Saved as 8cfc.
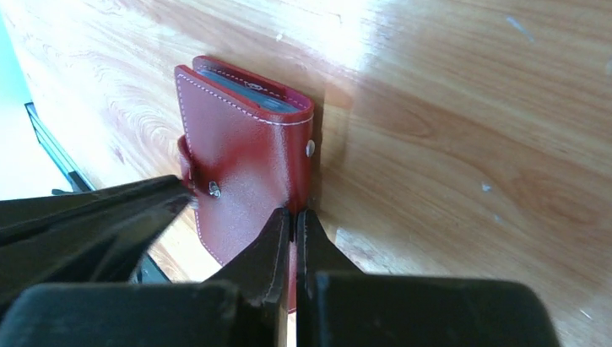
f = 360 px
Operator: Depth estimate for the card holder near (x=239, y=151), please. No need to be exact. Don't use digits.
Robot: fourteen centimetres
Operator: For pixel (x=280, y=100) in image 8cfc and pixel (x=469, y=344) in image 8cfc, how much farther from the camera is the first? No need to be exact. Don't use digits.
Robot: ten centimetres
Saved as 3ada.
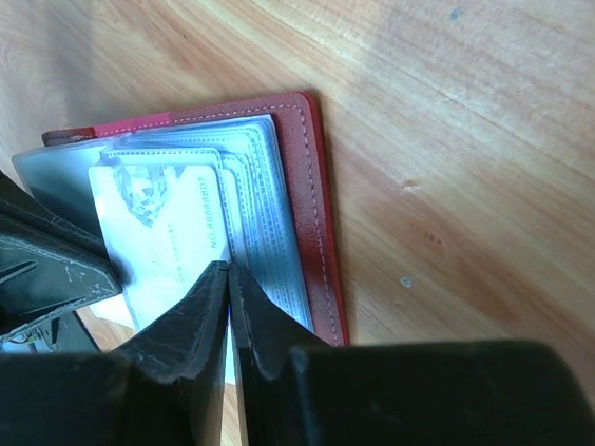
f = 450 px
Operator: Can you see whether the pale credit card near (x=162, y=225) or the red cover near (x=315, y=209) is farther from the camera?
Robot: the pale credit card
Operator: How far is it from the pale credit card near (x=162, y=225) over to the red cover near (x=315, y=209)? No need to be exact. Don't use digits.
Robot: six centimetres
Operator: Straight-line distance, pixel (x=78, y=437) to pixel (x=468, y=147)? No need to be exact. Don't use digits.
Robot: nine centimetres
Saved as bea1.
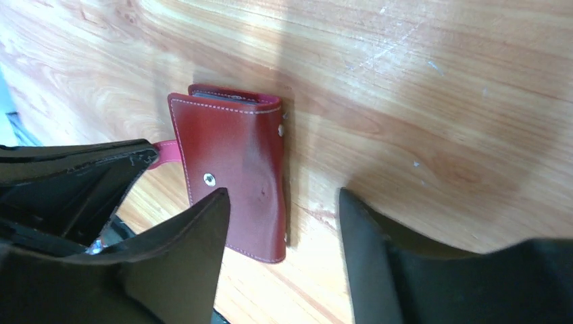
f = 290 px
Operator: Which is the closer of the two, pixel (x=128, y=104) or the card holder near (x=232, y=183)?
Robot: the card holder near (x=232, y=183)
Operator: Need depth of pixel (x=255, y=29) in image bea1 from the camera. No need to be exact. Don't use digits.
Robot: fifteen centimetres
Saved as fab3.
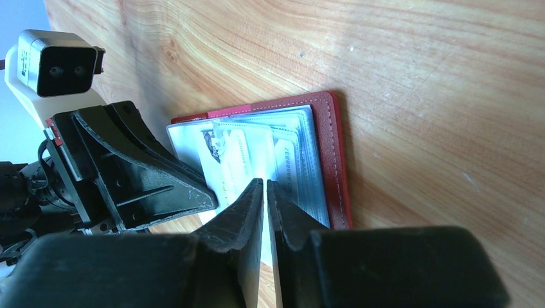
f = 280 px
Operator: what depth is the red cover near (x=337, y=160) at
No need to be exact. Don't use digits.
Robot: thirteen centimetres
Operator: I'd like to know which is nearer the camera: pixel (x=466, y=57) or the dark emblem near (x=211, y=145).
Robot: pixel (x=466, y=57)
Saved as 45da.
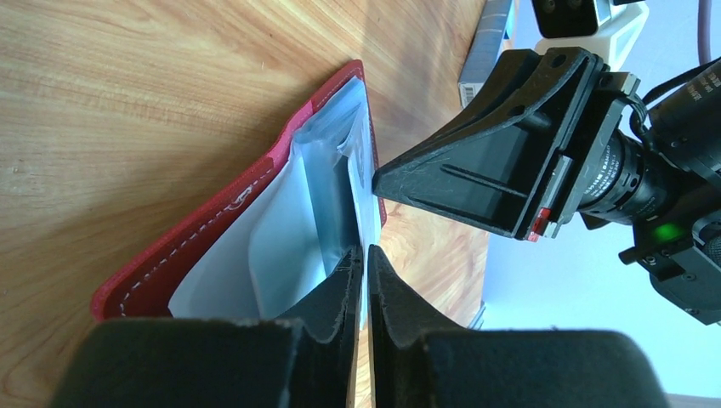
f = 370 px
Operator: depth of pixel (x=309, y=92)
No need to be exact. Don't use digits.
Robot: sixteen centimetres
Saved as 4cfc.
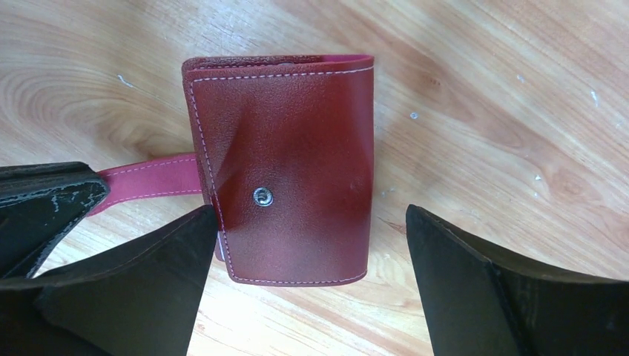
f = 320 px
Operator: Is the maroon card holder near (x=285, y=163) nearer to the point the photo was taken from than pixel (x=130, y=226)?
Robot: yes
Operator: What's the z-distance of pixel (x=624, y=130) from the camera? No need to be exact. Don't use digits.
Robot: fourteen centimetres
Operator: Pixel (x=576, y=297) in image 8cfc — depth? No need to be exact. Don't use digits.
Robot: nine centimetres
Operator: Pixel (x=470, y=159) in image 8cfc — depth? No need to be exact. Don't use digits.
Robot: ten centimetres
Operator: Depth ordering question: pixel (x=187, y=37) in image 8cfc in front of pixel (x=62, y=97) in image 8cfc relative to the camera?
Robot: yes
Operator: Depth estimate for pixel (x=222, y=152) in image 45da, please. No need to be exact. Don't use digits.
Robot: twelve centimetres
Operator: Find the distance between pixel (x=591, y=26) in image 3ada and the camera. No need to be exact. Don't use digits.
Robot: eight centimetres
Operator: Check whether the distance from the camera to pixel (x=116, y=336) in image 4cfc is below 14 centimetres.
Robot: yes
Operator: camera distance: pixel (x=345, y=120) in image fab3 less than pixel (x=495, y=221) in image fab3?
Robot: no
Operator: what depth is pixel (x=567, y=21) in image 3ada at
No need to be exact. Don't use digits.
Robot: eight centimetres
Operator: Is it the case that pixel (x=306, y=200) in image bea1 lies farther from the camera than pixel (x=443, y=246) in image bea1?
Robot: yes
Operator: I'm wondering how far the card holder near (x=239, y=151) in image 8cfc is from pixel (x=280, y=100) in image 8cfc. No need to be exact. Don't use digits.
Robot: three centimetres
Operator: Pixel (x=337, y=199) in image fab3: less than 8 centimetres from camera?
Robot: no
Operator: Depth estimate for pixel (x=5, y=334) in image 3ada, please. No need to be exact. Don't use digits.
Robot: eighteen centimetres
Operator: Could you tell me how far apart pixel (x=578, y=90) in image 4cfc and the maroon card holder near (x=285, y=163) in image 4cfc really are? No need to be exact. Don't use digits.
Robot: thirteen centimetres
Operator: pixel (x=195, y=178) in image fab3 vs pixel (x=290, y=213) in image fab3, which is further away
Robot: pixel (x=195, y=178) in image fab3
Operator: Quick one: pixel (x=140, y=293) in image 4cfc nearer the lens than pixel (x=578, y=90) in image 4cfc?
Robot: yes
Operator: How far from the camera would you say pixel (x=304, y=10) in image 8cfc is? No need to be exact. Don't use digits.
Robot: twelve centimetres
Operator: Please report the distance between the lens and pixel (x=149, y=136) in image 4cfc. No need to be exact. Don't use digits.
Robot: fifteen centimetres
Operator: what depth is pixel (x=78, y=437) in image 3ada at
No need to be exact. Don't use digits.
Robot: three centimetres
